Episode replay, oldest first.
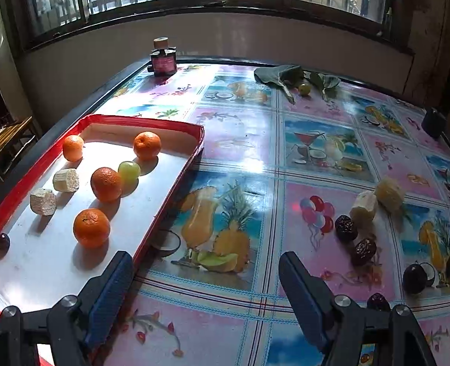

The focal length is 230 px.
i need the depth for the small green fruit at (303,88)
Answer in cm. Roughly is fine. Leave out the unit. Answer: 41
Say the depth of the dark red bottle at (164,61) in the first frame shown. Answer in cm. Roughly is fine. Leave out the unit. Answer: 46
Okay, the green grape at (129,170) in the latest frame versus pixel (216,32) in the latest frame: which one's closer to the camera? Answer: green grape at (129,170) in the latest frame
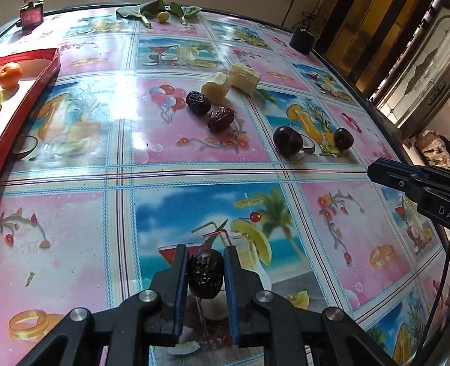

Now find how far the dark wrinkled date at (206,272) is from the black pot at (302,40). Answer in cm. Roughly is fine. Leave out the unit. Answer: 57
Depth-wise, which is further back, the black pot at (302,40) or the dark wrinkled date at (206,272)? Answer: black pot
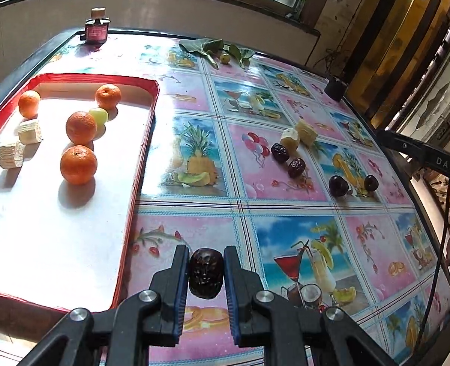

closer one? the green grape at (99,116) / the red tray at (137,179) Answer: red tray
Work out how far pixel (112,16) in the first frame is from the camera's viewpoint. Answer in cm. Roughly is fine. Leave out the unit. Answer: 106
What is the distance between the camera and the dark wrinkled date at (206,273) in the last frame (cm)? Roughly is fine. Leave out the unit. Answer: 11
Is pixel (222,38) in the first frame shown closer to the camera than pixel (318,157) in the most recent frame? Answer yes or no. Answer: no
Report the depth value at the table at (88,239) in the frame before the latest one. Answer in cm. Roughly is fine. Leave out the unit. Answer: 13
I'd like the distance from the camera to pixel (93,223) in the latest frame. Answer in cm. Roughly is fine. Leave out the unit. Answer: 17
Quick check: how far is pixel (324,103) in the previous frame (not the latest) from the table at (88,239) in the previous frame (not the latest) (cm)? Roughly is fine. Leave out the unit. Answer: 37
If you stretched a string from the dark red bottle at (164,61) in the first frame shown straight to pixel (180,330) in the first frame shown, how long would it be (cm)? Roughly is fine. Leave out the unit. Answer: 51
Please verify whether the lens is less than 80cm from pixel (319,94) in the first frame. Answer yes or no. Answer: yes
